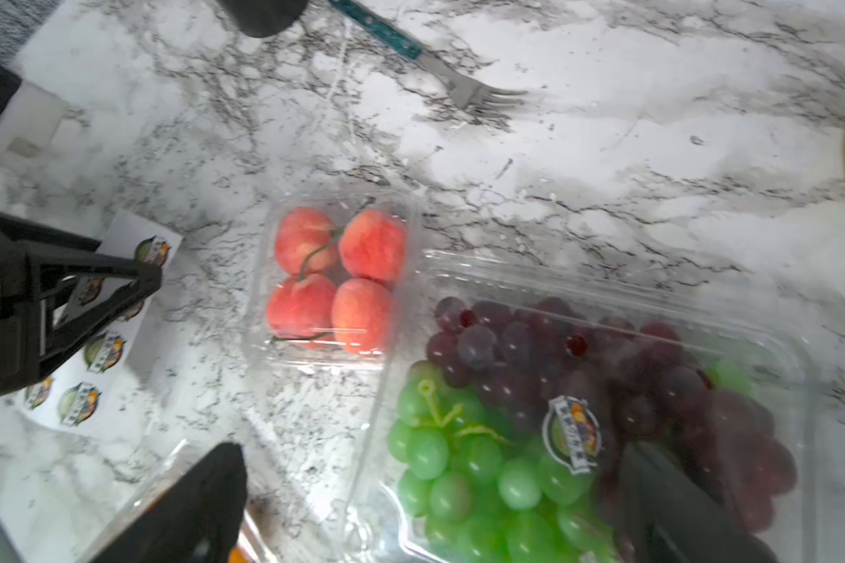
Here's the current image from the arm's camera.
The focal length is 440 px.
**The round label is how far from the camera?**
~17.0 cm

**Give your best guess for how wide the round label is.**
~2.2 cm

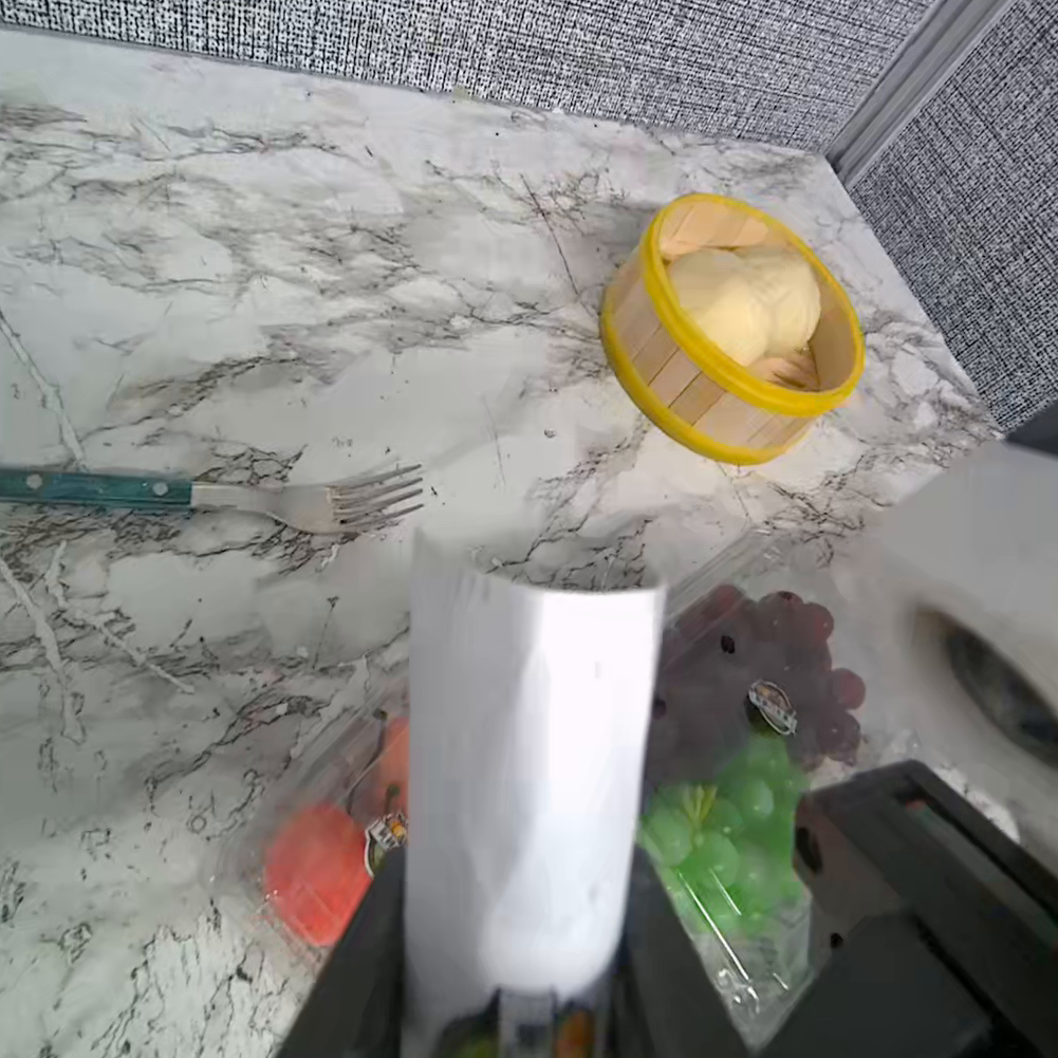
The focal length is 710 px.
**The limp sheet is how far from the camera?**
~6.5 cm

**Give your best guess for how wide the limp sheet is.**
~2.3 cm

